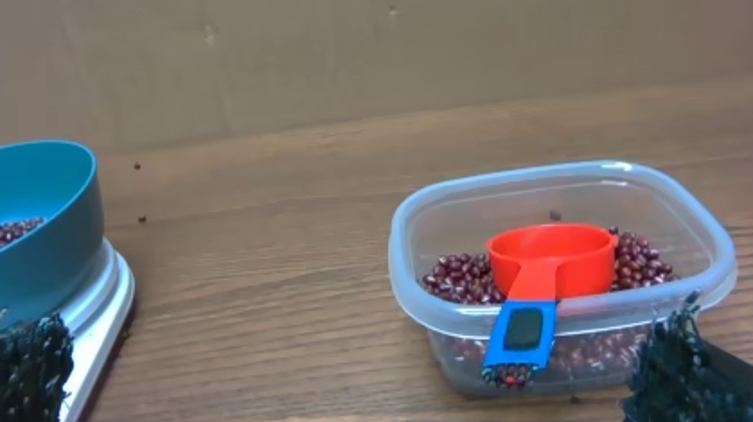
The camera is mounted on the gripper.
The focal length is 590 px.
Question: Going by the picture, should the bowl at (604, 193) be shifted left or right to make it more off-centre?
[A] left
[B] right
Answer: [B] right

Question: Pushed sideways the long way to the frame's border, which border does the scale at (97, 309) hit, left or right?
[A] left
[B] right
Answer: [B] right

